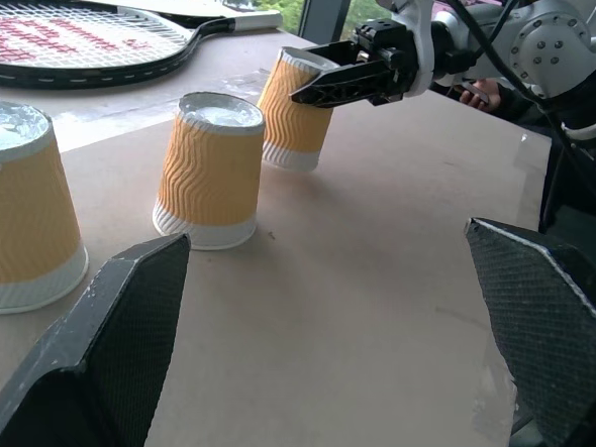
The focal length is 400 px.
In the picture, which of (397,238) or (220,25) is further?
(220,25)

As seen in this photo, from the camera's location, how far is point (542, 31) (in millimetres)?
312

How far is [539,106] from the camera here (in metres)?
0.355

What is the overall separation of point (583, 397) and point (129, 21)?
0.666 metres

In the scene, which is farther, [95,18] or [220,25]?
[220,25]

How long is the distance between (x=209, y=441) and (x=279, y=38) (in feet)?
2.369

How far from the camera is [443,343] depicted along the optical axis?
240 mm

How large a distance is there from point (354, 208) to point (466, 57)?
0.485 ft

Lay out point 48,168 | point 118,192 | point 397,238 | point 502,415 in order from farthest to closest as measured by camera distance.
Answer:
point 397,238, point 118,192, point 502,415, point 48,168

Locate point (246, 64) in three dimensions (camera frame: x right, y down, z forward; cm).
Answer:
(-7.4, -23.1, 57.4)

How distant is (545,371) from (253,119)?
0.656 feet

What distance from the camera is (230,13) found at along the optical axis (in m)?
0.774

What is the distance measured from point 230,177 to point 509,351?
18.6cm

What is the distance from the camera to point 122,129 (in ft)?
1.124

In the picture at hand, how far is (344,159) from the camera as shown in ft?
1.356

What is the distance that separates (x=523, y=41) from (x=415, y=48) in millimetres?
97

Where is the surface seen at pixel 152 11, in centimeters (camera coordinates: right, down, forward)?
(-22.1, -32.2, 59.5)

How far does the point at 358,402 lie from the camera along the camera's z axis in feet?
0.639

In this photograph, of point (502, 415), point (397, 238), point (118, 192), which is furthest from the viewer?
point (397, 238)

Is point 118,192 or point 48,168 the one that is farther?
point 118,192

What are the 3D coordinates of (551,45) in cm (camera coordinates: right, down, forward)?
(20.1, -14.2, 31.6)

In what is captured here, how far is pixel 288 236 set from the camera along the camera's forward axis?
0.284 meters

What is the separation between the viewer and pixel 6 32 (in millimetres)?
426
